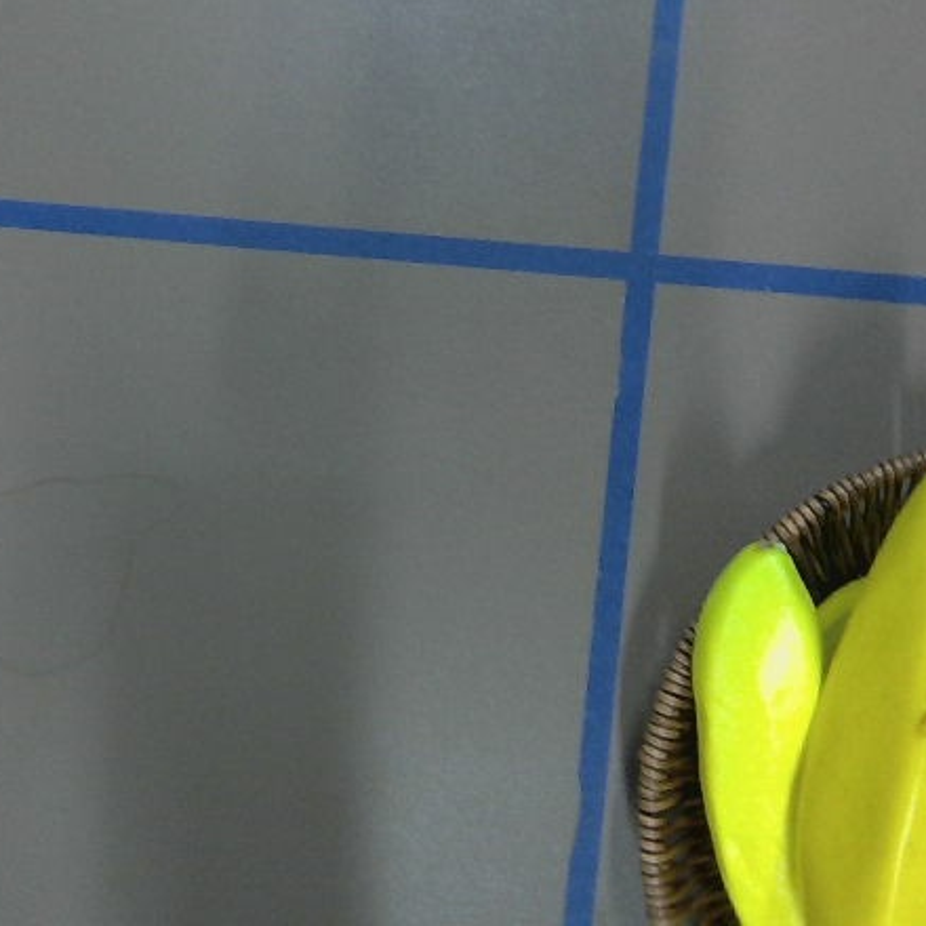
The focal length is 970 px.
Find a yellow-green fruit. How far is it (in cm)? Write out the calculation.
Location: (758, 642)
Edge pixels: (699, 734), (804, 734)
Size in pixels = 804 − 699 = 105 px
Real size ≈ 2.9 cm
Distance = focal length × real size / size in pixels = 970 × 2.9 / 105 = 26.8 cm
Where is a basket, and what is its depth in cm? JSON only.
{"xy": [834, 531], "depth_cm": 30.5}
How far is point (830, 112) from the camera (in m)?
0.343
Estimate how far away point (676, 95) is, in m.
0.344
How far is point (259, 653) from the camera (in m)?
0.342
